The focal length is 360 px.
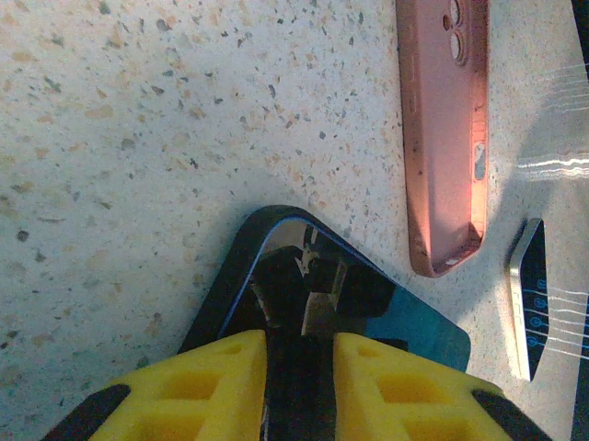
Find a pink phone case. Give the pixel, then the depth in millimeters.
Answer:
(446, 129), 189 millimeters

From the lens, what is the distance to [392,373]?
0.069 meters

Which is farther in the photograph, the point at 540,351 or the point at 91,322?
the point at 540,351

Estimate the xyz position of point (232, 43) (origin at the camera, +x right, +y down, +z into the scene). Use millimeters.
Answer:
(-18, -50, 101)

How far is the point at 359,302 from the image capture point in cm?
12.5

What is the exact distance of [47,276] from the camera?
7.4 cm

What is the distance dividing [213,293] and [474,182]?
0.602ft

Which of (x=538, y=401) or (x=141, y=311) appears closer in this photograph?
(x=141, y=311)

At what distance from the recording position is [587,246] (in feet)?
1.823

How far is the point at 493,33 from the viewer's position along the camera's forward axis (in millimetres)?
236

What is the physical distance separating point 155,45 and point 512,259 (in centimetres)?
28.7

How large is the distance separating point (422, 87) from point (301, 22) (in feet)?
0.220

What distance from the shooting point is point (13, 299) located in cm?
7.0

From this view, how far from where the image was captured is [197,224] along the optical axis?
0.317 ft

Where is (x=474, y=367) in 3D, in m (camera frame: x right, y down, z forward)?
(0.124, 0.102, 0.245)

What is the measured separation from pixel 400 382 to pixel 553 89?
404 millimetres

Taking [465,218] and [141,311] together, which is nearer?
[141,311]

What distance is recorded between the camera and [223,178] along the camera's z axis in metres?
0.101
